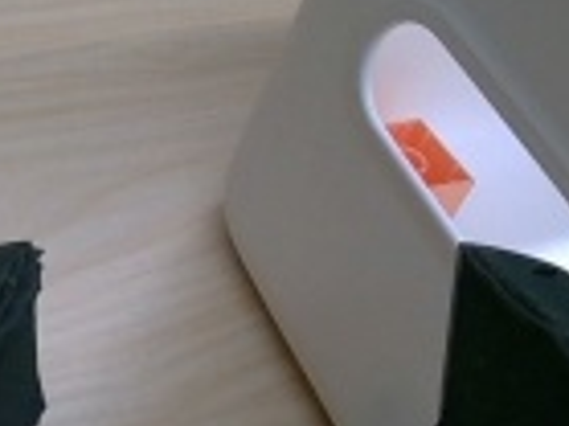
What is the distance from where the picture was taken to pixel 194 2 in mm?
348

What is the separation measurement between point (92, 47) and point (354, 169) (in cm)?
14.0

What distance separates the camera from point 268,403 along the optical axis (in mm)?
247

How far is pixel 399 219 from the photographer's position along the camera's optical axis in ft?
0.65

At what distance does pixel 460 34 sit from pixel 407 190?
0.04 m

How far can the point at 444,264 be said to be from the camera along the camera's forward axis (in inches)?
7.46

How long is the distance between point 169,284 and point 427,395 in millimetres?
89

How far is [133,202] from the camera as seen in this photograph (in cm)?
27.3

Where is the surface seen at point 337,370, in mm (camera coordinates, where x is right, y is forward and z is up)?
(13, 230, -41)

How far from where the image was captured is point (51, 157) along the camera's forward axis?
27.2cm

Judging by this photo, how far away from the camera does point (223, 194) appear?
0.29 meters

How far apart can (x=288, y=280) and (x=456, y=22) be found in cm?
9.1

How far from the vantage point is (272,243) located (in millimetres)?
244

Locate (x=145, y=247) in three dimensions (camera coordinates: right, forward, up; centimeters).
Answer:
(-4.2, 26.4, -1.1)

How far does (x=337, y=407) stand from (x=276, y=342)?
34 millimetres

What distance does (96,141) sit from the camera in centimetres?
28.3

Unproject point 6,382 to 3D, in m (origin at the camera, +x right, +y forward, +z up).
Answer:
(-0.028, 0.085, -0.017)

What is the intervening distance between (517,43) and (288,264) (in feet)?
0.31
